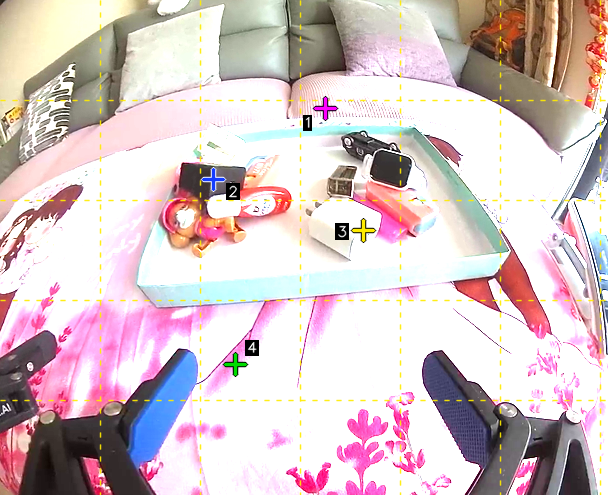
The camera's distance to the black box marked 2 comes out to 8.3 inches.
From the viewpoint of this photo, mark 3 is 7.7 inches away.
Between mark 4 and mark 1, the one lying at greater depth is mark 1.
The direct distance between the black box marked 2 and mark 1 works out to 16.0 inches.
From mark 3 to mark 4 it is 5.1 inches.
